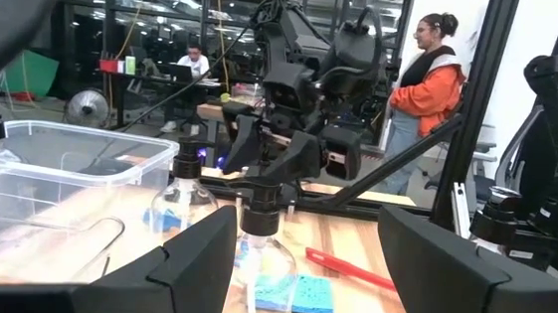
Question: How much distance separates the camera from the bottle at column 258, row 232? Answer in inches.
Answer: 9.3 in

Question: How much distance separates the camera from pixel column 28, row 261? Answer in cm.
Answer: 35.0 cm

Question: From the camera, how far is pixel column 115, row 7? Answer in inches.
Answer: 170.0 in

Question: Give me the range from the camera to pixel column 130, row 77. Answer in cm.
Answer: 381.2 cm

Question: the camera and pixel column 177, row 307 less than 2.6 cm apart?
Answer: No

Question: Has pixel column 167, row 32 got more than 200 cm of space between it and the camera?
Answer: Yes

